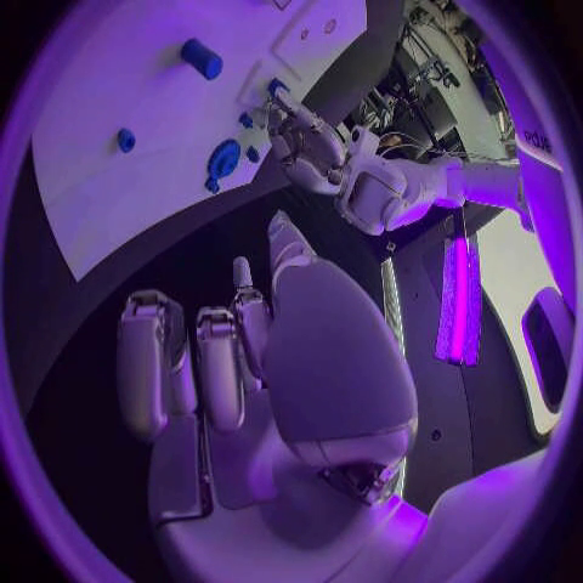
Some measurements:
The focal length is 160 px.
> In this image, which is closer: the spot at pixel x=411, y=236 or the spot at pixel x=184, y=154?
It looks like the spot at pixel x=184, y=154 is nearer.
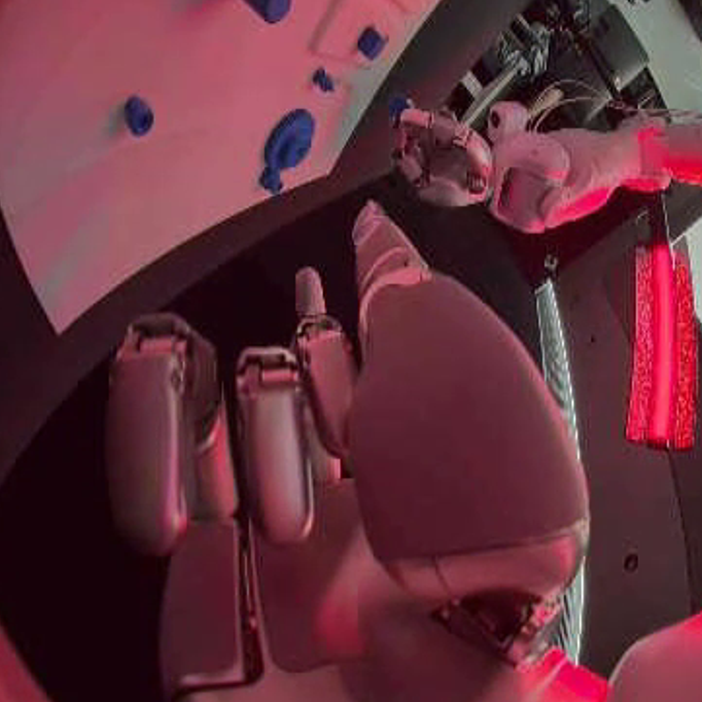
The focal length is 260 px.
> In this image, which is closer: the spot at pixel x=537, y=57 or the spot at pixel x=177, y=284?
It looks like the spot at pixel x=177, y=284 is nearer.
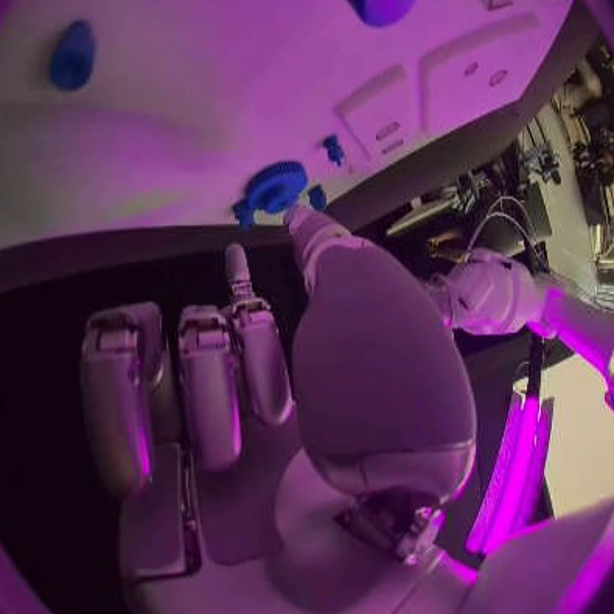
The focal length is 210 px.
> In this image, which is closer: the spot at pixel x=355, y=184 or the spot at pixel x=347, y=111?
It looks like the spot at pixel x=347, y=111 is nearer.
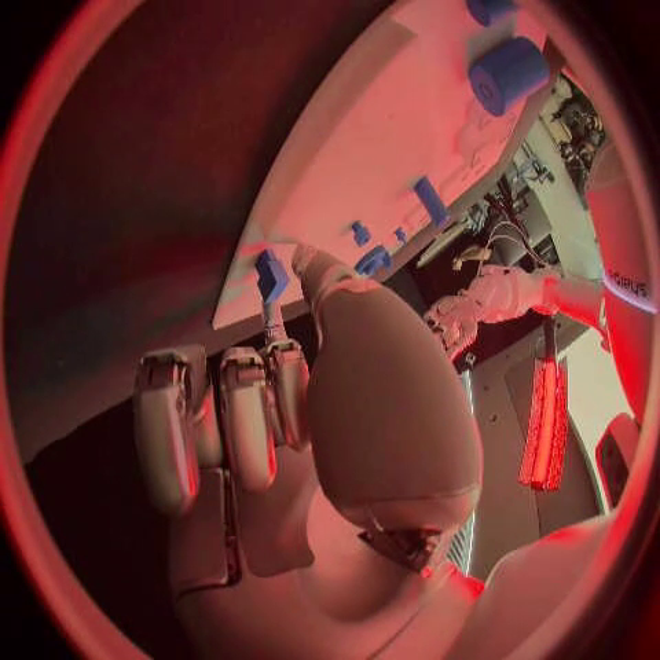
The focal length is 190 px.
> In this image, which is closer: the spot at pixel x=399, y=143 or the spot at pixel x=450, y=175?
It looks like the spot at pixel x=399, y=143 is nearer.
